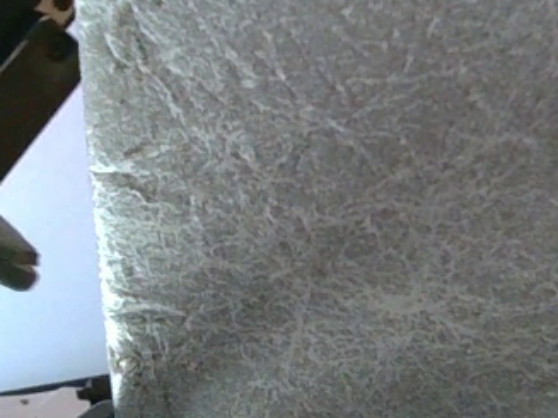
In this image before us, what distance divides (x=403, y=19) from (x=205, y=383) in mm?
46

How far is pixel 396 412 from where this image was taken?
7.6 centimetres

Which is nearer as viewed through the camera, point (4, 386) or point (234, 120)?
point (234, 120)

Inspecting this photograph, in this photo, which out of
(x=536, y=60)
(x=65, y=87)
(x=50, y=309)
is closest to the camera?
(x=536, y=60)

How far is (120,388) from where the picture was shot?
8.1cm

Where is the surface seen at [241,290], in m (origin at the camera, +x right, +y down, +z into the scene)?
(-0.004, 0.009, 0.075)

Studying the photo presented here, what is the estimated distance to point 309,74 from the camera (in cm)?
6.6

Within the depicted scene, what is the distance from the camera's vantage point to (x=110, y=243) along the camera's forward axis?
75 millimetres

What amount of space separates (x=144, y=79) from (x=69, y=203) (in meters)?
0.713

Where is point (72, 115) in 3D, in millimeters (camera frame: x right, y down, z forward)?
(-203, -93, 691)

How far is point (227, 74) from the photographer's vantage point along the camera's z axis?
2.64 inches

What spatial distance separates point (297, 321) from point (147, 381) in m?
0.019

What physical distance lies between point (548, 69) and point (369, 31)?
1.8 centimetres

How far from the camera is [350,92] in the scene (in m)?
0.066

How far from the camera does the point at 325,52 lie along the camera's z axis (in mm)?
65

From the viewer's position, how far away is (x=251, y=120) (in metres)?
0.068

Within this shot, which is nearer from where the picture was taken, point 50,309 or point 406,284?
point 406,284

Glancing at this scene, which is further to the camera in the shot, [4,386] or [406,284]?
[4,386]

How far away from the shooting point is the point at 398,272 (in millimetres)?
71

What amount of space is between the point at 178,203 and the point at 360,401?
3.1 centimetres

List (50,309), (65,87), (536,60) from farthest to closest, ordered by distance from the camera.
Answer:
(50,309), (65,87), (536,60)

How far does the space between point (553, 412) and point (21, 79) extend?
155mm

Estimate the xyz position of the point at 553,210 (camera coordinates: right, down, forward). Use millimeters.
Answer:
(28, 0, 66)
